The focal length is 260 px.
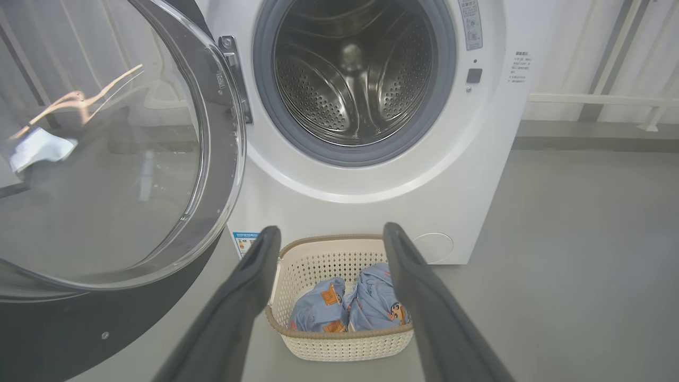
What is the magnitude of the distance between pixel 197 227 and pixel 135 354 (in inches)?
16.78

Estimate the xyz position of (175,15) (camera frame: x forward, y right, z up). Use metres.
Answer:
(0.277, -0.178, 0.188)

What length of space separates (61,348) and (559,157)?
1.555 metres

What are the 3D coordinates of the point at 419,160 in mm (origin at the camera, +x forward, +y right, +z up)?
(515, 161, 51)

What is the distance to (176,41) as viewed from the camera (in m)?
0.299

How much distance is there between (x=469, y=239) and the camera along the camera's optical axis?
1.975 ft

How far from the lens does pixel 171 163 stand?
1.125 ft

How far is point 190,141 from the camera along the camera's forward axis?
358 mm

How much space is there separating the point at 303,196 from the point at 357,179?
0.117 meters

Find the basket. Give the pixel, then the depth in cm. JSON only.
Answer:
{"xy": [340, 347], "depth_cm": 40.1}

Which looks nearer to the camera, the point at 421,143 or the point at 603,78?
the point at 421,143

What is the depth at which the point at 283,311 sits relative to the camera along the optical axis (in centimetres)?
49.9

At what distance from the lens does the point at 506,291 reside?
0.589m

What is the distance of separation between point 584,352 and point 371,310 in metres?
0.415

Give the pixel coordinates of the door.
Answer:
[106,158]

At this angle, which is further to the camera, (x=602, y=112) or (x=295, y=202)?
(x=602, y=112)

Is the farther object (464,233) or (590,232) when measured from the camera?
(590,232)

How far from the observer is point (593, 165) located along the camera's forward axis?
3.474 feet

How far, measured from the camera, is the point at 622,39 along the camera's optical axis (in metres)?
1.078
